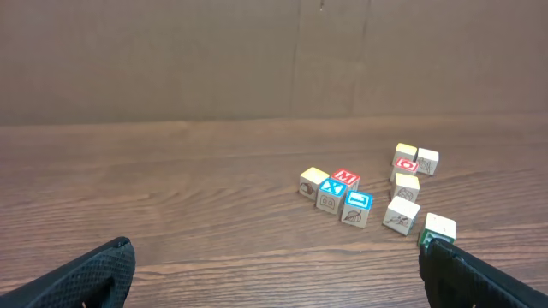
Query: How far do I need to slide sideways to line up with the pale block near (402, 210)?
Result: 0.151 meters to the right.
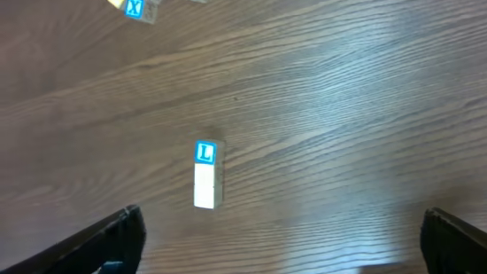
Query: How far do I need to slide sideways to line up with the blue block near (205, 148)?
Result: 0.104 meters to the left.
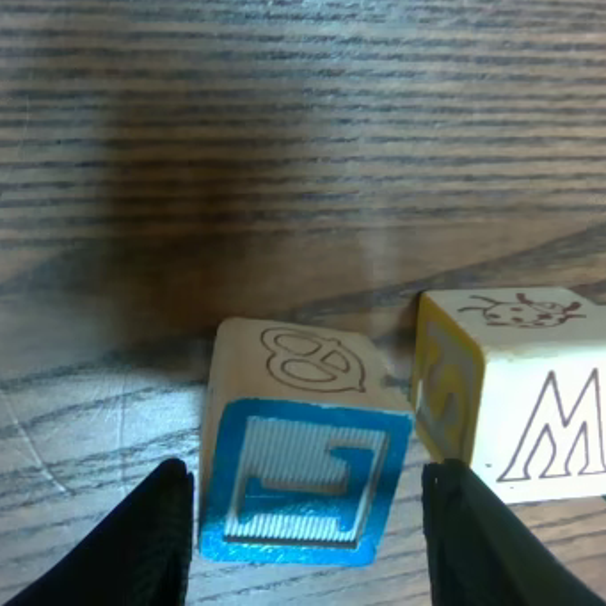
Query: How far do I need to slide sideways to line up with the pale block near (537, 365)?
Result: 0.037 meters to the right.
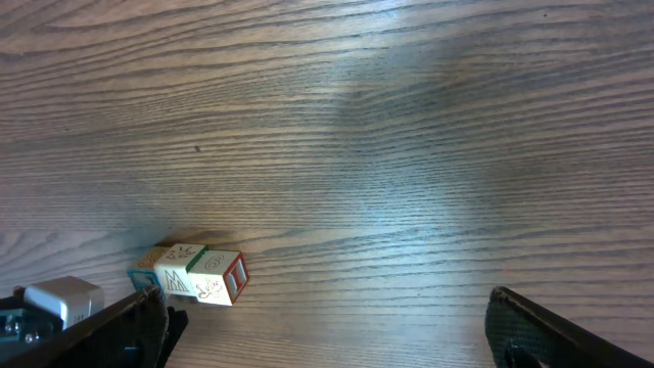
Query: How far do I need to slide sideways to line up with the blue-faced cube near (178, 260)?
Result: 0.113 meters to the left.
